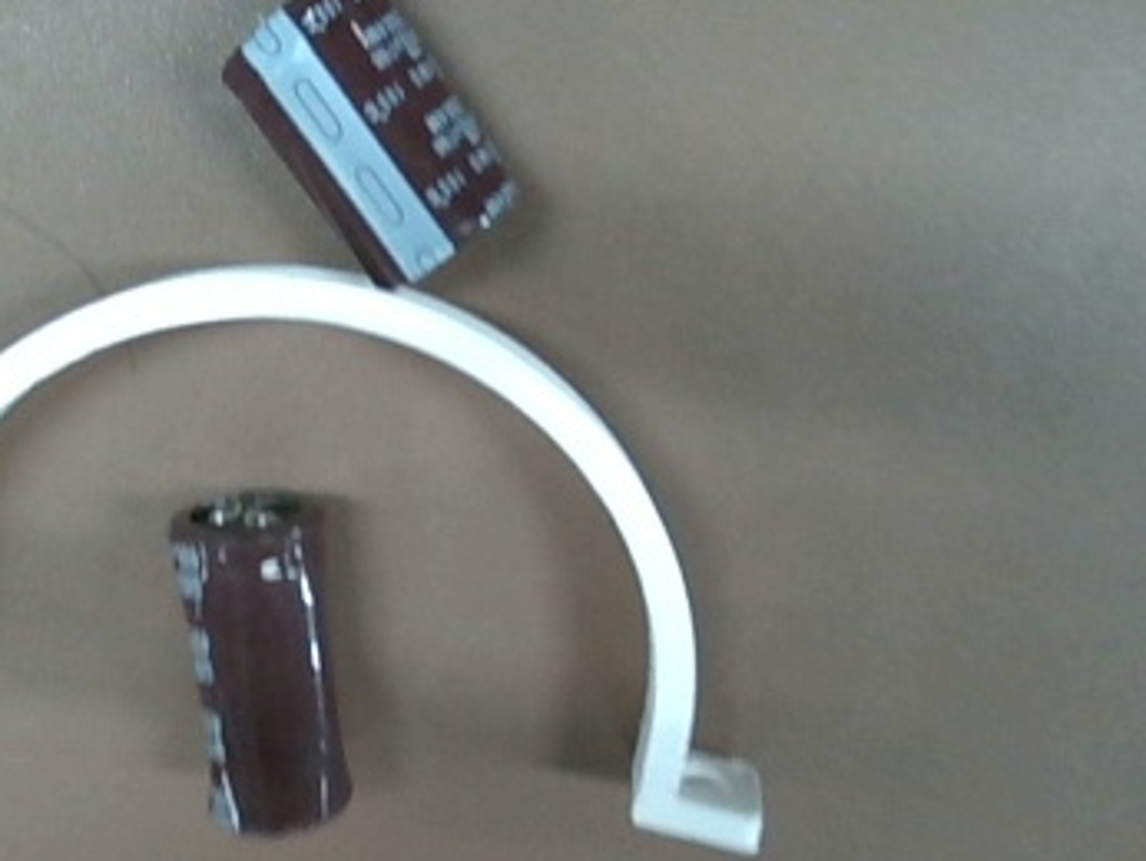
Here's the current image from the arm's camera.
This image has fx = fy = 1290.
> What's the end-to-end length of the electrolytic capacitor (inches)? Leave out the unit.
2.6
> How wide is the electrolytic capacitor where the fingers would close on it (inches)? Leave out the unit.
1.0
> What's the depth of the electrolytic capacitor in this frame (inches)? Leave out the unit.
9.4
